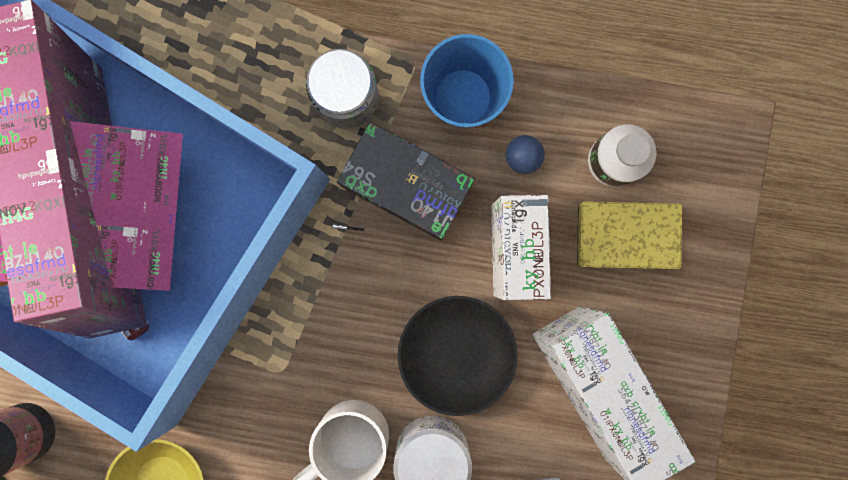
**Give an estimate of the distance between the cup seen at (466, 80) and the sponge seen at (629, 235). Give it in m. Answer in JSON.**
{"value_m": 0.23}

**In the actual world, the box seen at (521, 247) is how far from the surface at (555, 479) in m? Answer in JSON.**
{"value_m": 0.28}

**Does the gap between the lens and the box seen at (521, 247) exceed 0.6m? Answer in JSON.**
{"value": true}

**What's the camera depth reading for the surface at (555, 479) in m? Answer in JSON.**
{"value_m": 1.21}

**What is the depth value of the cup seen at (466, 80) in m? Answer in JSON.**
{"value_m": 1.22}

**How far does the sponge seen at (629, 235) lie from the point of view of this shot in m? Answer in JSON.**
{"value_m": 1.19}

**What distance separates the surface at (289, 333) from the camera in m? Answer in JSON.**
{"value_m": 1.22}

